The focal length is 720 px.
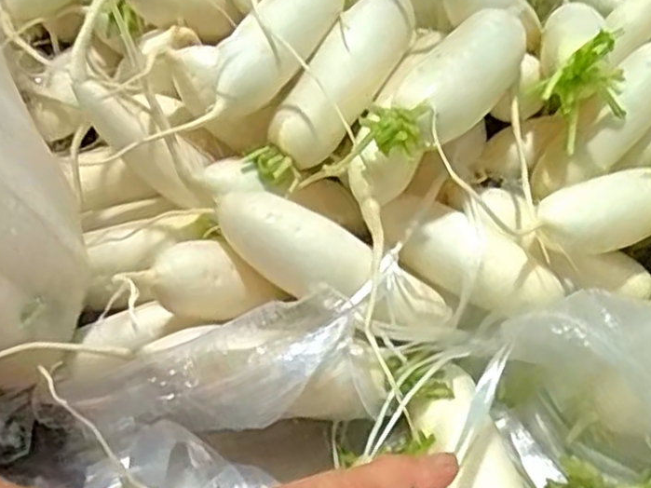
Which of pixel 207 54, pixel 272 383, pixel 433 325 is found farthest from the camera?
pixel 207 54

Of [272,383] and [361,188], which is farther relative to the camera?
[361,188]

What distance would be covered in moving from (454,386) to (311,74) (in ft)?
0.845

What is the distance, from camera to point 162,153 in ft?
1.843

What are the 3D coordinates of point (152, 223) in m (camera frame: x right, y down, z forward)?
(-0.136, -0.015, 0.569)

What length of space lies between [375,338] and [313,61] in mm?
220

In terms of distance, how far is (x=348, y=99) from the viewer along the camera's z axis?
0.557m

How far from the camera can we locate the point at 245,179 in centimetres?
52.9

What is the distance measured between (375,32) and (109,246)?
26.4 centimetres

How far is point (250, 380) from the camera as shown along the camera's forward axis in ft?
1.510

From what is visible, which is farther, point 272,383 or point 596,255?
point 596,255

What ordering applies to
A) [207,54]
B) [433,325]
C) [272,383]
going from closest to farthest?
1. [272,383]
2. [433,325]
3. [207,54]

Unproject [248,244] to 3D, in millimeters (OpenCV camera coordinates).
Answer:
(-53, 0, 491)

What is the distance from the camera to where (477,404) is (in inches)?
16.68

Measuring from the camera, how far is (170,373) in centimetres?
44.7

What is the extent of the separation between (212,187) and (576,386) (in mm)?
305

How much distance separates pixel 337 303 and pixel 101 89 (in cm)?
23.6

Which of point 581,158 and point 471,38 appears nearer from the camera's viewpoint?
point 471,38

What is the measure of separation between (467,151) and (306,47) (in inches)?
6.10

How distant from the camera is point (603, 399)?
0.501 metres

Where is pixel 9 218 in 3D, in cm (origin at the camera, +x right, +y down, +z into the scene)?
(-19.4, -1.5, 44.8)

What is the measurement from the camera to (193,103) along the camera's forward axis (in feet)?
1.894

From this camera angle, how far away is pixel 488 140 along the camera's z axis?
2.026 feet
